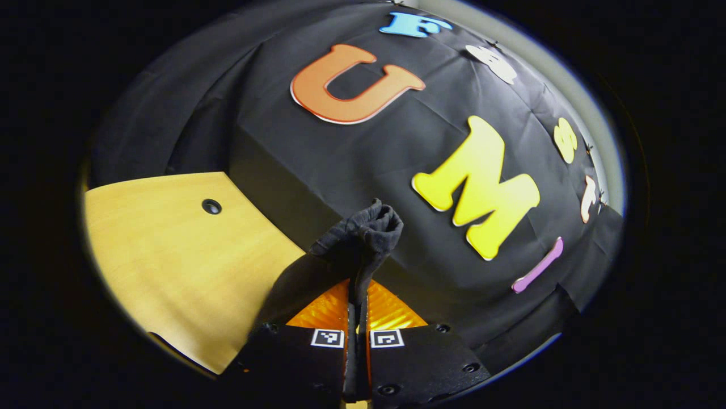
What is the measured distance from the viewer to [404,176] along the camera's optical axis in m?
0.36

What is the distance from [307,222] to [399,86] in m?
0.43

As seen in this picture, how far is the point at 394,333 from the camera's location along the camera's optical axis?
60mm

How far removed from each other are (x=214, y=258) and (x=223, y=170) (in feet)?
1.20

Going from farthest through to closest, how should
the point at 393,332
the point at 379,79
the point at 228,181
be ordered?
the point at 228,181, the point at 379,79, the point at 393,332

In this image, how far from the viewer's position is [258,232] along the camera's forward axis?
1.241 feet

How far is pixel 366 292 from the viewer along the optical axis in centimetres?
10.6

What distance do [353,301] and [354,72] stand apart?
50.1cm

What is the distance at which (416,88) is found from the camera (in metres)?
0.33

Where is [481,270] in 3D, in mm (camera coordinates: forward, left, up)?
(373, -316, -192)

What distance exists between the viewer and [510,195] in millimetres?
337

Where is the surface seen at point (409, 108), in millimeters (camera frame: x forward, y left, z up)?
(342, -108, 253)

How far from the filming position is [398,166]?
0.36 meters

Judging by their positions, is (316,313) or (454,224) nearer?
(316,313)

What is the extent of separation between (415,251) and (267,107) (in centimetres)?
53.9

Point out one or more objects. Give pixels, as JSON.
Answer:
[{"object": "dark jeans", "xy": [363, 234]}, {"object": "wooden table", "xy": [170, 255]}]

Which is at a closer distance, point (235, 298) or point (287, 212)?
point (235, 298)

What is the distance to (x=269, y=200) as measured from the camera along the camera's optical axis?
40.8 cm
